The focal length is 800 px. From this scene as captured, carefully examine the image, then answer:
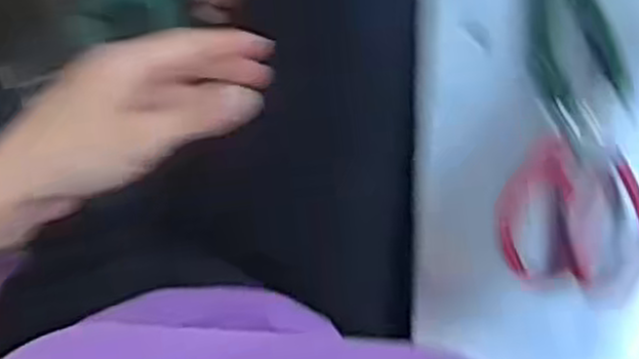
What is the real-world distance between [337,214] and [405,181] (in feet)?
0.179

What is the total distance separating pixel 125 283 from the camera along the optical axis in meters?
0.516

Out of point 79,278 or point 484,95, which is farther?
point 484,95

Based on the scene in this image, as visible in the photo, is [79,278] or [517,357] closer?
[79,278]

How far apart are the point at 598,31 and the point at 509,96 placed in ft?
0.255

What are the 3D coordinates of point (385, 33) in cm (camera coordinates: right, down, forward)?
(4.6, -10.2, 55.1)

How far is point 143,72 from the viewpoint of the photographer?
39.5 centimetres

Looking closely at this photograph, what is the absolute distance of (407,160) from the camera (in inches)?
22.22

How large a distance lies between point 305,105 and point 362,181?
0.066 metres

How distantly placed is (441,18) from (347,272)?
19.1 cm

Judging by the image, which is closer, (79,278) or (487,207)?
(79,278)

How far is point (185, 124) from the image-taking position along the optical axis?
37.9cm

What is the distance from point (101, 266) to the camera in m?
0.531

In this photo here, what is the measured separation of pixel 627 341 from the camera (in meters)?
0.594

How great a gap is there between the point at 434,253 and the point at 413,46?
15.1 cm

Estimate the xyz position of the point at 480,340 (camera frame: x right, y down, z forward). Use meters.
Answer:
(0.116, 0.115, 0.589)

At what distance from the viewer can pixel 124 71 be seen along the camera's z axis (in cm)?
38.8

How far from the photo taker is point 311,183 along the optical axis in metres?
0.556

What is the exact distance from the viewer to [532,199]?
0.589m

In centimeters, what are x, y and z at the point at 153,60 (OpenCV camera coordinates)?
(-8.5, -6.1, 40.3)

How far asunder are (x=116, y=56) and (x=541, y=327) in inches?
14.46
